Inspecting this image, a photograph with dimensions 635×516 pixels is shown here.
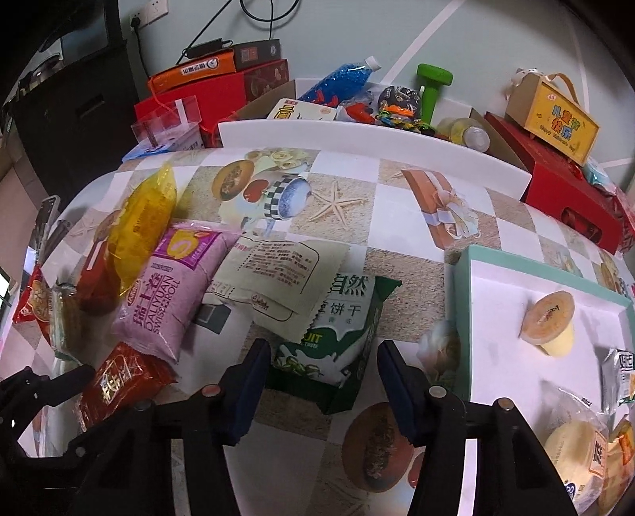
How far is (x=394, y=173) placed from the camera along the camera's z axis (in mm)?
208

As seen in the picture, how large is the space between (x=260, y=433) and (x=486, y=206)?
263 mm

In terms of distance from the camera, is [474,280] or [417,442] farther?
[474,280]

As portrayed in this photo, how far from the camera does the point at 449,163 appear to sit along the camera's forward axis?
22.5 centimetres

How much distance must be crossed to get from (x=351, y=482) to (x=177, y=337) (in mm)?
123

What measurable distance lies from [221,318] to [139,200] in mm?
116

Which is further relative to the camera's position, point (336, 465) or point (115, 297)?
point (115, 297)

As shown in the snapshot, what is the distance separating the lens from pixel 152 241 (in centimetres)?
14.5

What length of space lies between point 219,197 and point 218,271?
0.310 feet

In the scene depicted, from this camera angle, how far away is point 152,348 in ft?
0.36

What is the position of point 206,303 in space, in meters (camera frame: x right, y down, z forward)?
(-0.078, 0.016, 0.153)

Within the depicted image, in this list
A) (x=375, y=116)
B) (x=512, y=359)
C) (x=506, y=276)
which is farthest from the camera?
(x=375, y=116)

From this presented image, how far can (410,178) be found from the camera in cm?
20.4

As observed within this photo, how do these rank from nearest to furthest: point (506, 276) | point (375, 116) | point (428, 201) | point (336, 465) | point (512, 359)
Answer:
1. point (336, 465)
2. point (512, 359)
3. point (506, 276)
4. point (428, 201)
5. point (375, 116)

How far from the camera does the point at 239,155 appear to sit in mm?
222

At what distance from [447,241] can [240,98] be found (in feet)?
1.26

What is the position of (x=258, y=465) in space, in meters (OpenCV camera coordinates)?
(-0.033, 0.098, 0.099)

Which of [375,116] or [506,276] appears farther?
[375,116]

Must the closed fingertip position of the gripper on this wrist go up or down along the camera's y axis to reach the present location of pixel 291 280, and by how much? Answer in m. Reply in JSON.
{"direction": "up", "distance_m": 0.037}

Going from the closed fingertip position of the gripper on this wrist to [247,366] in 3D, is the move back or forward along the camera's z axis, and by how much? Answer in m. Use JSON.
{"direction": "back", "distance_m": 0.041}

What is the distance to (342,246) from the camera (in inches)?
5.87

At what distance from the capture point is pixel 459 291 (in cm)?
14.3

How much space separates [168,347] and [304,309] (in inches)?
3.12

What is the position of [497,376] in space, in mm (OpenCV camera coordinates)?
(113, 62, 118)

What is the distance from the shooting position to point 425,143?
219mm

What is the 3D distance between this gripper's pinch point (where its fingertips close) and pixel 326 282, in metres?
0.04

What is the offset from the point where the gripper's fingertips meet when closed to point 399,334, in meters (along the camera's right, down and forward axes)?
(0.046, -0.004, 0.012)
